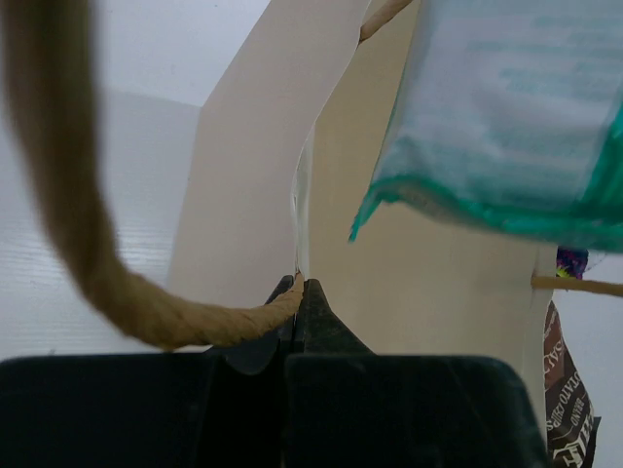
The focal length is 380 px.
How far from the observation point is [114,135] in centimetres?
34.8

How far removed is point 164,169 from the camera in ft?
1.194

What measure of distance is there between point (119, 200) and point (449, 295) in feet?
0.976

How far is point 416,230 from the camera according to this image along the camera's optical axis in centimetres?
18.7

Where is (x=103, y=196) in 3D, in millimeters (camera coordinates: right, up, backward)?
(-189, 39, -340)

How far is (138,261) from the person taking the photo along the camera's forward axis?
1.140ft

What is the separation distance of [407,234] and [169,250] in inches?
9.90

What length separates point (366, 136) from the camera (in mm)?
190

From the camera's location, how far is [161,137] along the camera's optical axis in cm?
36.5

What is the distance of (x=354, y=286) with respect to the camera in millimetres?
192

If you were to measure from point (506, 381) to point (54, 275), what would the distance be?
37.1 cm

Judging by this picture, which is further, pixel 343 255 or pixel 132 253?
pixel 132 253

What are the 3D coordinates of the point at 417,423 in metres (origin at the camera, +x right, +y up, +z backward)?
(0.008, -0.015, -0.030)

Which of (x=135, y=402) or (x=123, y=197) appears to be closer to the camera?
(x=135, y=402)

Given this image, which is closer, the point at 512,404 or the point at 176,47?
the point at 512,404

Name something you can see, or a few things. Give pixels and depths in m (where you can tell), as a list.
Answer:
- cord handle (68,225)
- paper (427,262): 0.187 m

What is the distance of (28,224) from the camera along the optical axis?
1.030 ft

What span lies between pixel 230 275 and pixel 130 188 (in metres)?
0.168
